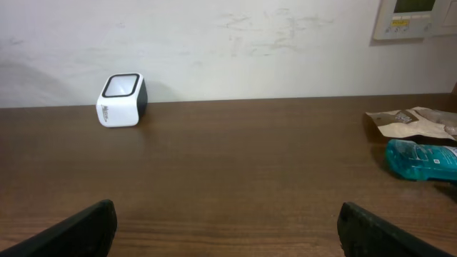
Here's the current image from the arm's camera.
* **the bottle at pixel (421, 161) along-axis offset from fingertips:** 0.20 meters
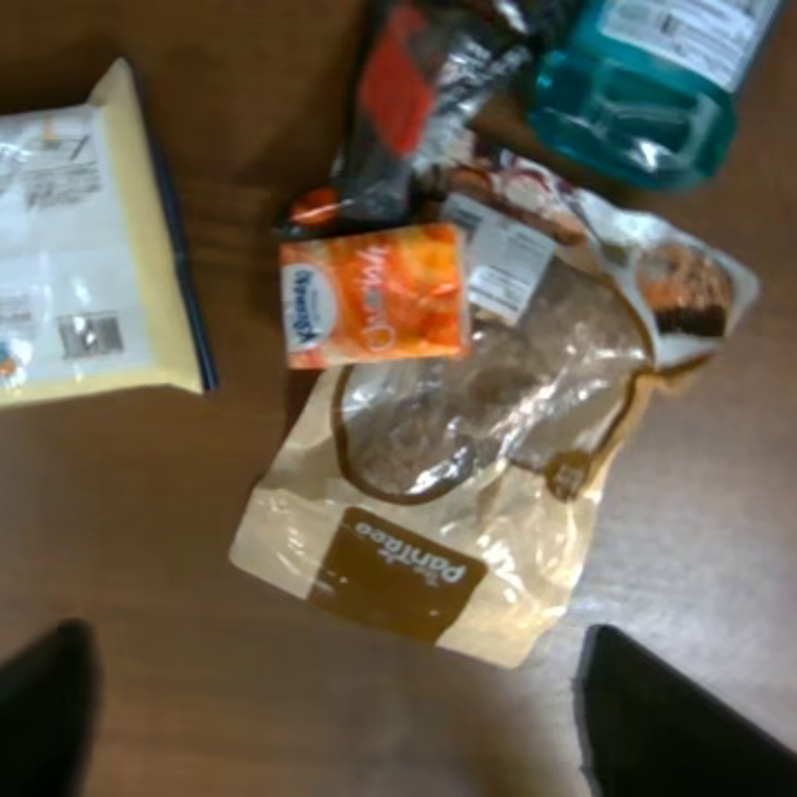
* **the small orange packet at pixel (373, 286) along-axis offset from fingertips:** 0.21 meters
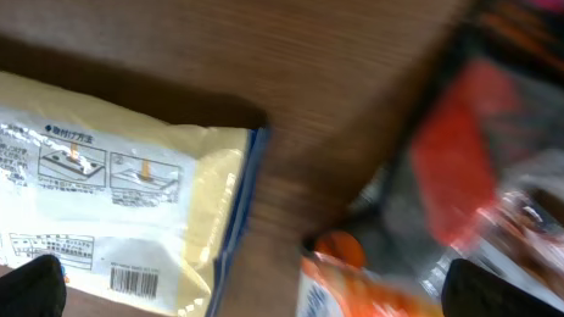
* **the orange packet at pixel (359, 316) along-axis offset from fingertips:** 0.05 meters
